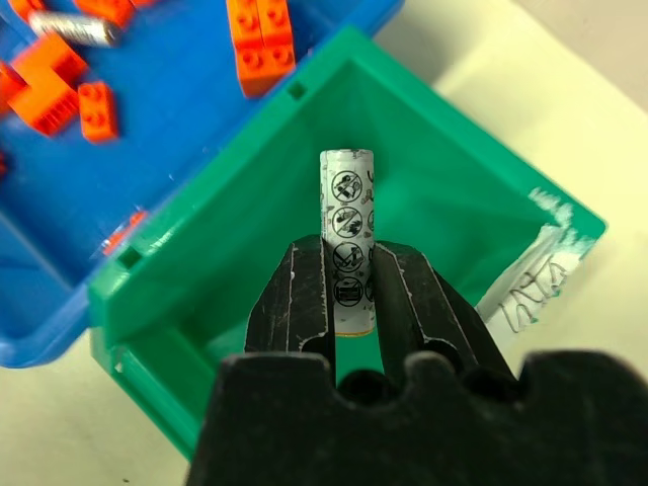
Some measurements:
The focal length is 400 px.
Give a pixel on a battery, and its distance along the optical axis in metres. (x=347, y=237), 0.105 metres
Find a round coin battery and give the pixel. I'd need a view that shows the round coin battery, and this one doesn't.
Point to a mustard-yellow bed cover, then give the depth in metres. I don't see a mustard-yellow bed cover.
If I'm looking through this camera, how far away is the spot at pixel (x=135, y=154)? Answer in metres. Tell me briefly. Depth: 0.221 metres.
